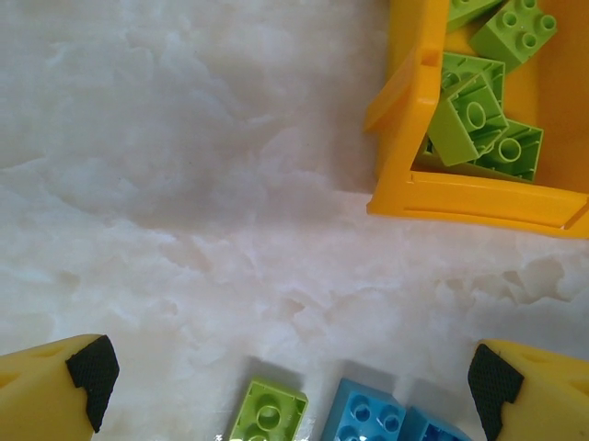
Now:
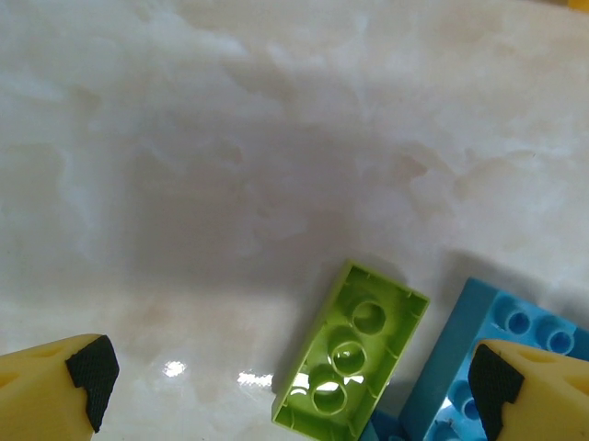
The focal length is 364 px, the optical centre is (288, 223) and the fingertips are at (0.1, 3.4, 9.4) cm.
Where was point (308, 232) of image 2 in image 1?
[226, 358]
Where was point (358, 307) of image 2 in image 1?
[260, 410]
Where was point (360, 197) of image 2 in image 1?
[260, 330]
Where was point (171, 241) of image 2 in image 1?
[131, 373]
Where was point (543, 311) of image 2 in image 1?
[386, 401]
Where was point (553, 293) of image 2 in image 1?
[402, 383]
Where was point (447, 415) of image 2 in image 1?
out of view
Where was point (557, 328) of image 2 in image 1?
[389, 414]
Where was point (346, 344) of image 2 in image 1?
[255, 438]
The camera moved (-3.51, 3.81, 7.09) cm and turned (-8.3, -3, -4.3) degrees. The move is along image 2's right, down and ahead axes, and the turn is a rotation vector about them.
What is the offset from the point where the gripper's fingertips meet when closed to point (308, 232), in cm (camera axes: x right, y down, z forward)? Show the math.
In image 1: (226, 358)
Lens distortion: small
Without the rotation = (226, 358) rotated by (8.3, 3, 4.3) degrees = (240, 296)
Shift in x = 240 - 308 = -68 px
Pixels from centre = 240 - 288 = -48 px
Depth = (focal length * move right - pixels from centre * move ahead) / shift = (364 * (-3.51) - (-48) * 7.09) / (-68) = (-1277.64 - (-340.32)) / (-68) = -937.32 / (-68) = 13.8 cm
Right of the camera = (x - centre x) * depth / focal length = (308 - 288) * 13.8 / 364 = 0.8 cm
Down from the camera = (y - centre y) * depth / focal length = (232 - 223) * 13.8 / 364 = 0.3 cm
From the fingertips = (right, down, depth) - fingertips = (0.8, 0.3, 13.8) - (0.1, 3.4, 9.4) = (0.7, -3.1, 4.4) cm
Between the fingers? no
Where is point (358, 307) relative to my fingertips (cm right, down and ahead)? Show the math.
In image 1: (260, 410)
Lens distortion: small
Without the rotation = (260, 410) rotated by (8.3, 3, 4.3) degrees = (269, 345)
Shift in x = 269 - 358 = -89 px
Pixels from centre = 269 - 288 = -19 px
Depth = (focal length * move right - pixels from centre * move ahead) / shift = (364 * (-3.51) - (-19) * 7.09) / (-89) = (-1277.64 - (-134.71)) / (-89) = -1142.93 / (-89) = 12.8 cm
Right of the camera = (x - centre x) * depth / focal length = (358 - 288) * 12.8 / 364 = 2.5 cm
Down from the camera = (y - centre y) * depth / focal length = (307 - 223) * 12.8 / 364 = 3.0 cm
From the fingertips = (right, down, depth) - fingertips = (2.5, 3.0, 12.8) - (0.1, 3.4, 9.4) = (2.4, -0.4, 3.4) cm
Between the fingers? no
